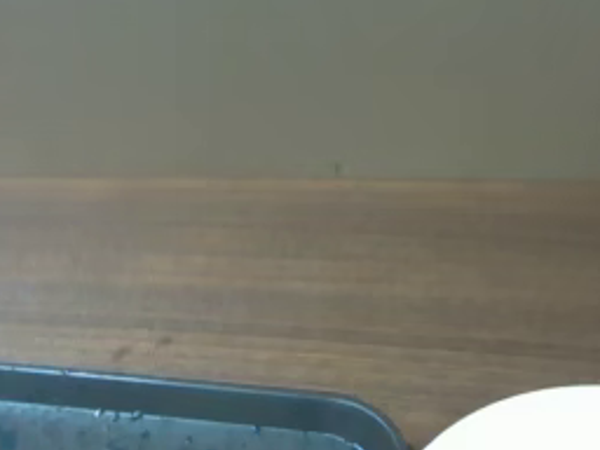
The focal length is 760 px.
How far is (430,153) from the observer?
624 millimetres

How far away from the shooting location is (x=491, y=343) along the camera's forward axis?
16.86 inches

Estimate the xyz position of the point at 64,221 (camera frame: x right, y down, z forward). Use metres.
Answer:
(-0.190, -0.004, 0.638)

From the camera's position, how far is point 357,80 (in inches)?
24.07

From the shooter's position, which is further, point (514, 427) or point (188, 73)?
point (188, 73)

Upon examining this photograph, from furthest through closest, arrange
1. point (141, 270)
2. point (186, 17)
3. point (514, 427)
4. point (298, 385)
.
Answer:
point (186, 17)
point (141, 270)
point (298, 385)
point (514, 427)

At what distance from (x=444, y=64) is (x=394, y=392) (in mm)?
290

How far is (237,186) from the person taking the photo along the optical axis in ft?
2.178

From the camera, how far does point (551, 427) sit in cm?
32.6

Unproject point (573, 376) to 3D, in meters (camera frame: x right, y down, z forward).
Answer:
(0.144, 0.080, 0.393)

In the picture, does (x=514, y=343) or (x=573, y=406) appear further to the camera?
(x=514, y=343)

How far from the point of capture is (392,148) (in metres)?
0.631

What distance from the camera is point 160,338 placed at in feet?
1.544

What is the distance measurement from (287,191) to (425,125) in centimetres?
12.9

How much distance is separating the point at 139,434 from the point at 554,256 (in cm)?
28.8

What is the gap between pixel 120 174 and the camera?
71.2 cm

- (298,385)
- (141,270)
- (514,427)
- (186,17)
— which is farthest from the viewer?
(186,17)

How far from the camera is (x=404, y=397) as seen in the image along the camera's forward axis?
39.6cm

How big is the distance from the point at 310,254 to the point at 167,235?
0.397ft

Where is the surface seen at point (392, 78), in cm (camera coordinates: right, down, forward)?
(7.5, -11.8, 60.3)

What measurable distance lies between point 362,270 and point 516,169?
18.3 cm

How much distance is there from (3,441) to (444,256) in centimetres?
29.0

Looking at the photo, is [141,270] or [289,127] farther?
[289,127]
